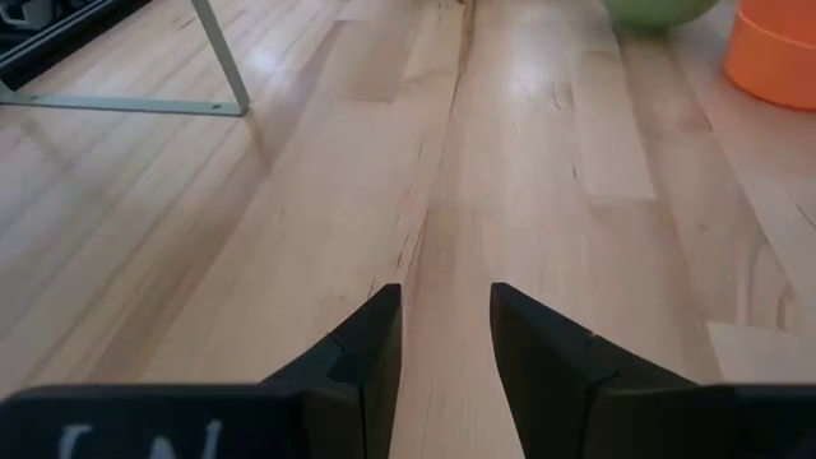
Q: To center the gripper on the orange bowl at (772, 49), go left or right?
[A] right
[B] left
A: [A] right
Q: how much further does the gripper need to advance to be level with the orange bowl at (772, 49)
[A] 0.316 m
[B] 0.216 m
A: [B] 0.216 m
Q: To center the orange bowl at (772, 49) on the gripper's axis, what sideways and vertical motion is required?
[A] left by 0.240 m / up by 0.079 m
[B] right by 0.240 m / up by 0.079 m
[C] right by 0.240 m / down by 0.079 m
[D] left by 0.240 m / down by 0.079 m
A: [B] right by 0.240 m / up by 0.079 m
